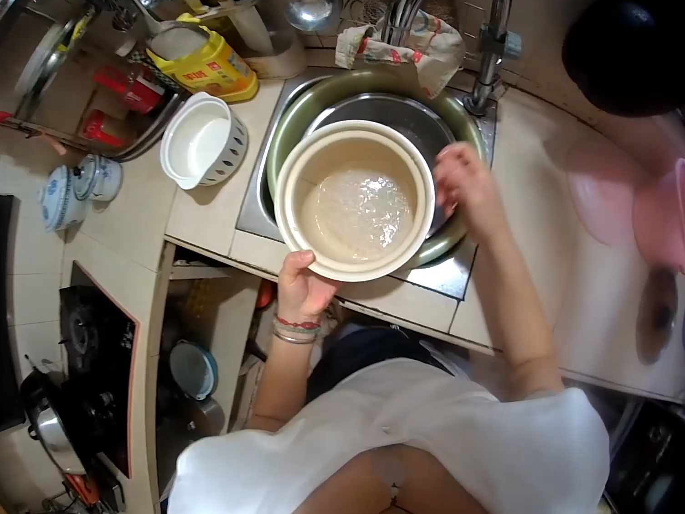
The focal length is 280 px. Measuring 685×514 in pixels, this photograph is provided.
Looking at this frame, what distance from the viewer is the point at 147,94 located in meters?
0.49

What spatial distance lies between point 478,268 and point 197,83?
611 millimetres

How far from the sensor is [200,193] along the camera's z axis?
51.6 centimetres

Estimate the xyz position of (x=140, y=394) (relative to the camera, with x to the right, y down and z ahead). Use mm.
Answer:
(-538, 382, 546)

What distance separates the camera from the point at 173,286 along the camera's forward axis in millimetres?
1124

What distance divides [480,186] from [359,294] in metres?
0.26

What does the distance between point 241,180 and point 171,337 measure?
111.4cm

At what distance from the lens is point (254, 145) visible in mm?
492

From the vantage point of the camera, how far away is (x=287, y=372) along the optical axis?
1.169 feet

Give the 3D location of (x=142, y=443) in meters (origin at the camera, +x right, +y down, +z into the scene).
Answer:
(-0.593, 0.586, 0.549)

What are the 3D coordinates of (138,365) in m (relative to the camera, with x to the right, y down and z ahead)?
(-0.519, 0.284, 0.540)

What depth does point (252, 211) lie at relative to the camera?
49.9cm

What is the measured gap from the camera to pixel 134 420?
54.7cm

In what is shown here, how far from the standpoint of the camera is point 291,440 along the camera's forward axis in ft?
0.71

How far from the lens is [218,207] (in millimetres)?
501
